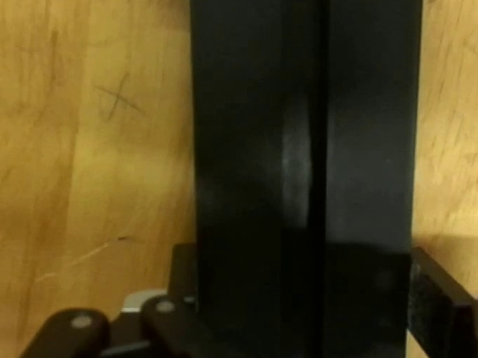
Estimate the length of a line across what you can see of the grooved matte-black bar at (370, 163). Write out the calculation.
Real size ≈ 2.4 cm
Opposite edges: (326, 163), (412, 164)
Size in the image = √((412 - 326)² + (164 - 163)²) = 86 px
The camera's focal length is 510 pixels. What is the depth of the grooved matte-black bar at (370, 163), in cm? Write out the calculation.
Depth = focal length × real size / size in the image = 510 × 2.4 / 86 = 14.2 cm
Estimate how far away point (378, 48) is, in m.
0.14
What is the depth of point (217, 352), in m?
0.10
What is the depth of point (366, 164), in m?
0.14
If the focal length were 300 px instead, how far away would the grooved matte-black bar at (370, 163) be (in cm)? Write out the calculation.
Depth = focal length × real size / size in the image = 300 × 2.4 / 86 = 8.4 cm
